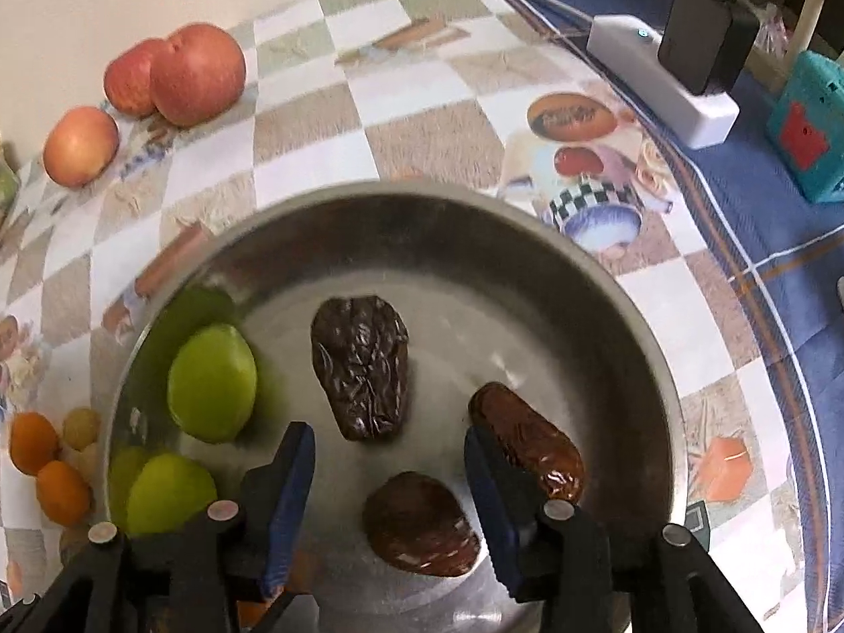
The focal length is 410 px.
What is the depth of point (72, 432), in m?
0.168
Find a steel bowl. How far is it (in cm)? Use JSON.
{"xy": [497, 298], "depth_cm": 16.6}
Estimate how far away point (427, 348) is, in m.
0.170
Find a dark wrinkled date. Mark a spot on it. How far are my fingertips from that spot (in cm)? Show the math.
Where the fingertips would meet: pixel (389, 440), depth ~ 12.9 cm
Dark wrinkled date: pixel (356, 336), depth ~ 14.4 cm
Ahead = object depth - fingertip depth = 14.4 - 12.9 = 1.5 cm
Right of the fingertips ~ -1.1 cm
Down from the fingertips ~ -3.3 cm
Distance = sqrt(ahead**2 + right**2 + down**2) = sqrt(1.5**2 + (-1.1)**2 + (-3.3)**2) = 3.8 cm
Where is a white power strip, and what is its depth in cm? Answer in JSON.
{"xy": [624, 43], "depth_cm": 18.8}
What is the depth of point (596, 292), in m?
0.134
